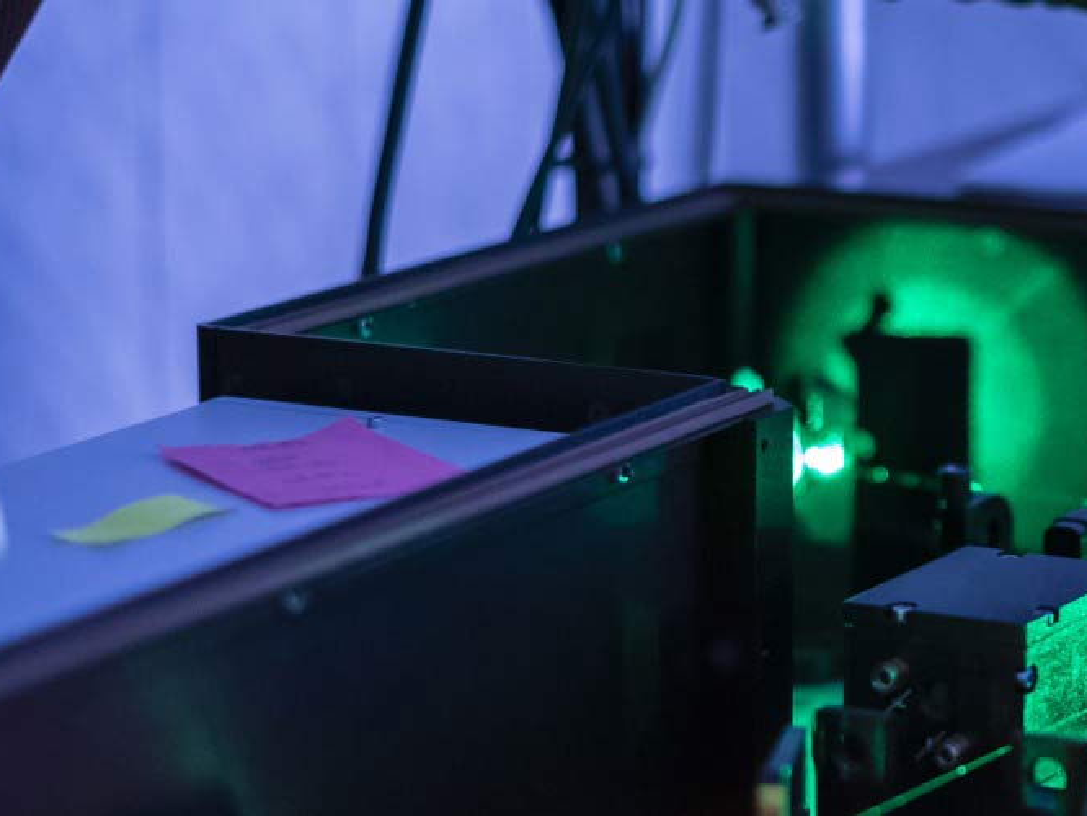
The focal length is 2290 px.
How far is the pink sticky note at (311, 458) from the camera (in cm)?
76.4
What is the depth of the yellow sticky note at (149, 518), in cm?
70.5
